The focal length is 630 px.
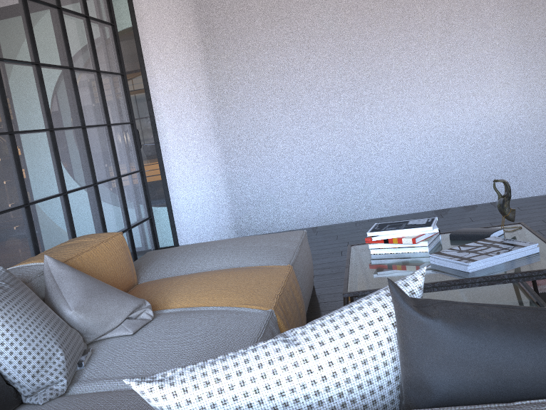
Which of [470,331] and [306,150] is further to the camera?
[306,150]

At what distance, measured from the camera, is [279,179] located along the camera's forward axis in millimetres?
5804

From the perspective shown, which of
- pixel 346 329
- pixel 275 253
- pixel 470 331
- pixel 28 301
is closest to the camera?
pixel 470 331

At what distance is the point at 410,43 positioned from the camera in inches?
215

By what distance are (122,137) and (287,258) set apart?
208 cm

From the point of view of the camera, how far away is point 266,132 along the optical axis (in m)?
5.75

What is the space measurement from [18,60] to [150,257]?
1.28 m

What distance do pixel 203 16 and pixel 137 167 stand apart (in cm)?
169

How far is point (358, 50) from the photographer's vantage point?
553 cm

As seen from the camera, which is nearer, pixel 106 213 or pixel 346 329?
pixel 346 329

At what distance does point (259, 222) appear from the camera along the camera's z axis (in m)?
5.89

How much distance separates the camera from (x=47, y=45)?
3682 millimetres

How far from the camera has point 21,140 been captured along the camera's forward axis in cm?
326

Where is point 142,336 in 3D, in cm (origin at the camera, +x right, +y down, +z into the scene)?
(-42, 42, 200)

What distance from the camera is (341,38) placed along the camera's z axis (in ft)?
18.2

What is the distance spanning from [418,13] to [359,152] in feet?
4.18

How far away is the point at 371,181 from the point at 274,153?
907 millimetres

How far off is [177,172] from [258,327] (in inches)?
157

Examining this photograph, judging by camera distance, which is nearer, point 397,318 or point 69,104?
point 397,318

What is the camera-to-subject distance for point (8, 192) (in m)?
3.07

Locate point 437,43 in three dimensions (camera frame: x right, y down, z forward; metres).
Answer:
(1.40, -1.38, 5.43)

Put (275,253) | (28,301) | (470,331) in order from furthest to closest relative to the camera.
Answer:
1. (275,253)
2. (28,301)
3. (470,331)

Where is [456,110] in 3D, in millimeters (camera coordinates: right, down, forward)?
(1576, -809, 5495)
